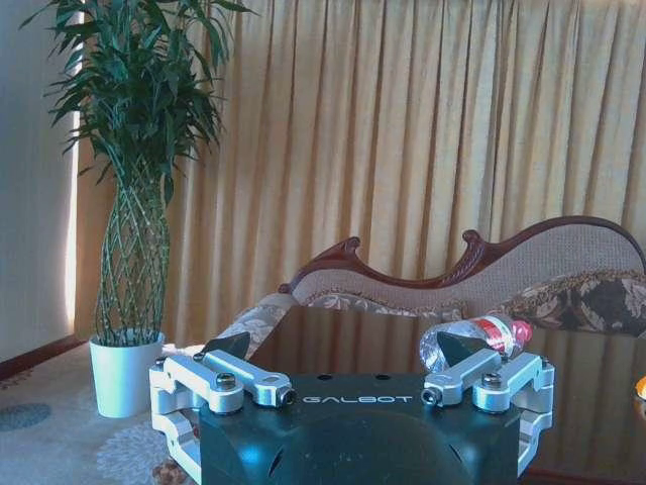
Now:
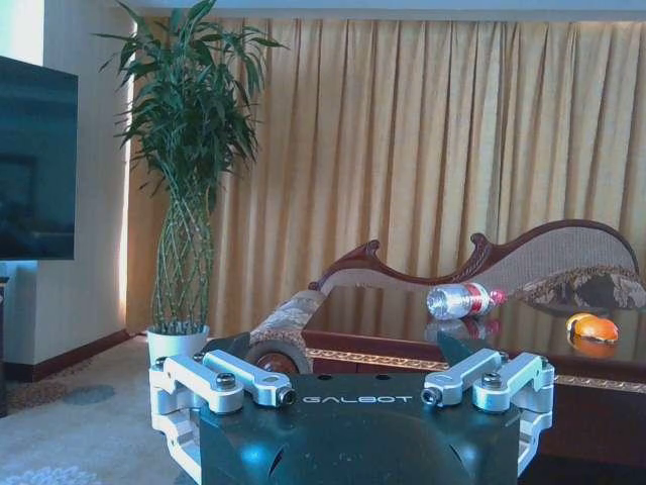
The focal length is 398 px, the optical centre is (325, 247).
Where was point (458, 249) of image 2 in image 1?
[448, 247]
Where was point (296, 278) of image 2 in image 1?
[267, 278]
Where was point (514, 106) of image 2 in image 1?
[510, 89]
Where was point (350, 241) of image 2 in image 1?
[329, 238]
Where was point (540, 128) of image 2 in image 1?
[538, 114]
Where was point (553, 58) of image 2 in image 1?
[554, 36]
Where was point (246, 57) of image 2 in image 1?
[208, 22]
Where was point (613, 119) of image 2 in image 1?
[617, 106]
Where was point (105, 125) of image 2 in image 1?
[46, 101]
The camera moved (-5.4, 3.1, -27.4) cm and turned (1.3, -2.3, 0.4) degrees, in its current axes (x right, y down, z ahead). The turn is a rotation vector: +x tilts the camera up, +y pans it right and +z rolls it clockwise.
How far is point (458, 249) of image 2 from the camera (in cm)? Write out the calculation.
Same point in image 1: (448, 247)
Lens distortion: small
Corrected for the turn = (448, 247) rotated by (-1.3, 2.3, -0.4) degrees = (466, 255)
Shift in x = 466 - 458 = 8 px, too small to triangulate
Estimated depth ≈ 259.4 cm
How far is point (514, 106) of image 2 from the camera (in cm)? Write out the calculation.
Same point in image 1: (510, 89)
Lens distortion: small
Corrected for the turn = (510, 89) rotated by (-1.3, 2.3, -0.4) degrees = (527, 95)
Shift in x = 527 - 514 = 13 px
Pixels from centre = 527 - 325 = 202 px
Depth = (focal length * move right - pixels from centre * move ahead) / shift = (398 * (-5.4) - 202 * (-27.4)) / 13 = (-2149.2 - (-5534.8)) / 13 = 3385.6 / 13 = 260.4 cm
